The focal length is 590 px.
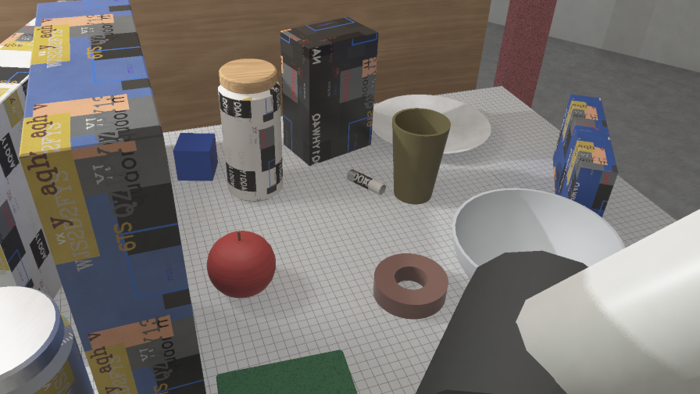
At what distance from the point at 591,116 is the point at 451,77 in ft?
1.25

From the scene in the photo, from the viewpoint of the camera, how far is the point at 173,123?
0.91 metres

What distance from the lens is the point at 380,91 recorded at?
3.309 feet

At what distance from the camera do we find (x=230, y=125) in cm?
63.4

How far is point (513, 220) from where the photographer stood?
0.64 metres

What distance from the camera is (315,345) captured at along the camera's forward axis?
52.4cm

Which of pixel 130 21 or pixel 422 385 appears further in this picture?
pixel 130 21

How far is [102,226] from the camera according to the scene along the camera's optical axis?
0.27 metres

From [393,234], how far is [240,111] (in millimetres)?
211

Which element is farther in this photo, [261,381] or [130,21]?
[261,381]

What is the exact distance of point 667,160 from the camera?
2.17 metres

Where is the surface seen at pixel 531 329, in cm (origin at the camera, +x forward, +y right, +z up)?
(30.1, 9.2, -6.7)

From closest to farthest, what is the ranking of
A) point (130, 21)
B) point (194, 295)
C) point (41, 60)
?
point (41, 60), point (130, 21), point (194, 295)

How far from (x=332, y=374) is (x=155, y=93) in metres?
0.58

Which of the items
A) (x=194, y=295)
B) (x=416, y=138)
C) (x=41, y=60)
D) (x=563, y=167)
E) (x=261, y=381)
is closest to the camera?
(x=41, y=60)

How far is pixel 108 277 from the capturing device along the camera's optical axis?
0.28 metres

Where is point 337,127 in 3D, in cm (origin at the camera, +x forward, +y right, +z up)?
(75.5, -1.5, 8.8)

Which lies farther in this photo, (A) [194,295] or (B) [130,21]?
(A) [194,295]

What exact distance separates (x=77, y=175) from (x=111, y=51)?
10.1 cm

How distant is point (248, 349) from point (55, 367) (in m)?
0.20

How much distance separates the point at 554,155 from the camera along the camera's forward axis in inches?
31.02

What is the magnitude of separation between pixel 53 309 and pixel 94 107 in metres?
0.15

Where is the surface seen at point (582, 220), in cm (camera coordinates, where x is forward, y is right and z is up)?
(60.8, 23.8, -2.4)
